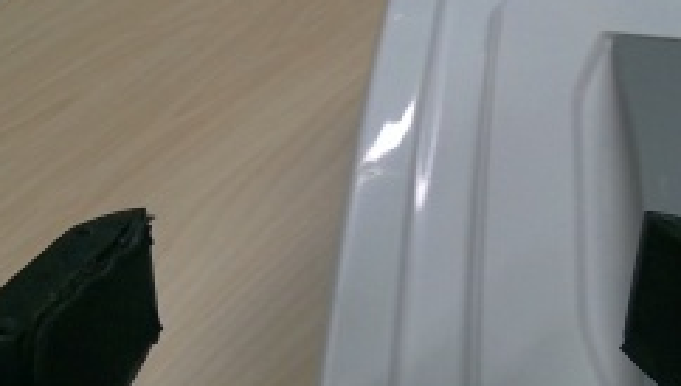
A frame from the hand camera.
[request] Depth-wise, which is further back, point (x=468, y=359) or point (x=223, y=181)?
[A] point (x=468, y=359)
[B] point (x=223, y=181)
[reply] [B] point (x=223, y=181)
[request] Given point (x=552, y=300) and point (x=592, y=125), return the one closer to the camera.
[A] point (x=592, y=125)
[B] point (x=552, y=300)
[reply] [B] point (x=552, y=300)
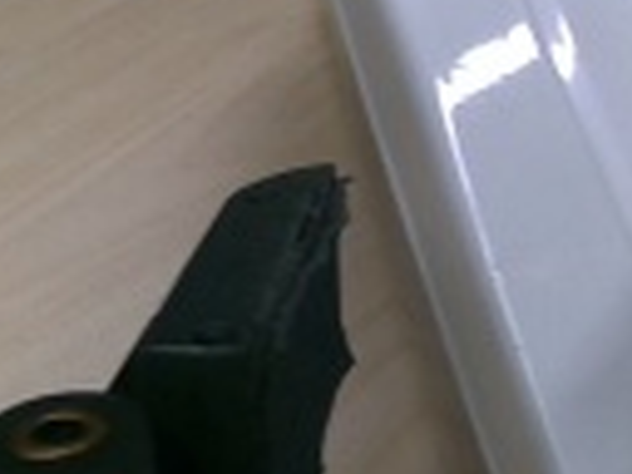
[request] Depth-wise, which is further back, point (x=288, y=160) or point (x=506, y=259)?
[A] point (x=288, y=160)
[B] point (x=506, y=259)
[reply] [A] point (x=288, y=160)
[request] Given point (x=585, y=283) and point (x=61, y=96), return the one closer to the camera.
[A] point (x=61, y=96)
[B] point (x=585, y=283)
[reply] [B] point (x=585, y=283)
